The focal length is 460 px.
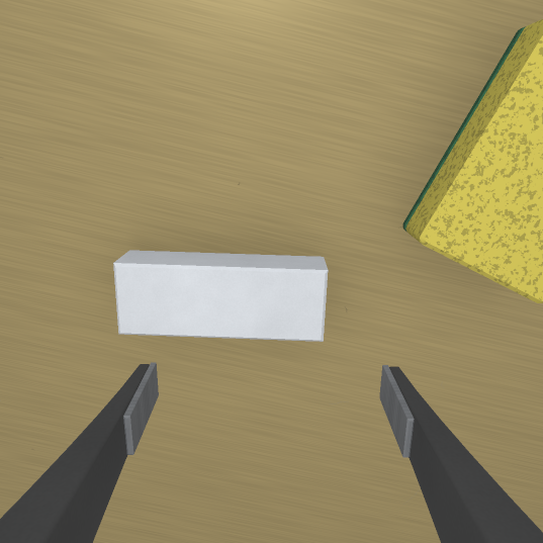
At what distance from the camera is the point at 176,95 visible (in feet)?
0.749

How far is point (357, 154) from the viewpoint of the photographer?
0.235 meters

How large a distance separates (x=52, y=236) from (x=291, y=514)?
0.229 m

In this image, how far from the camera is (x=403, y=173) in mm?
237

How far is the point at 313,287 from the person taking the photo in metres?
0.227

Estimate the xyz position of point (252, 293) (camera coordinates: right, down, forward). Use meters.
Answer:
(-0.010, 0.011, 0.228)

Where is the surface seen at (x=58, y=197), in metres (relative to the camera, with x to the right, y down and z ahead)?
(-0.114, -0.039, 0.245)

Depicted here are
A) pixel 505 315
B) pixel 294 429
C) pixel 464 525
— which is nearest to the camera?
pixel 464 525

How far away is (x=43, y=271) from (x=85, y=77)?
107mm

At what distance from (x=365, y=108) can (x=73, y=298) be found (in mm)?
190

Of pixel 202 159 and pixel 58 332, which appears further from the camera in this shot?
pixel 58 332

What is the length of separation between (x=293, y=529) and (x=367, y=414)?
99 millimetres

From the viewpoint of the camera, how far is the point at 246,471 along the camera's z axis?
294 millimetres

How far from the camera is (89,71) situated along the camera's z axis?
0.226m

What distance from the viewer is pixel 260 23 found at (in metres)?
0.218

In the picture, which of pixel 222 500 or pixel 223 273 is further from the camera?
pixel 222 500

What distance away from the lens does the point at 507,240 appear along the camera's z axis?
8.31 inches
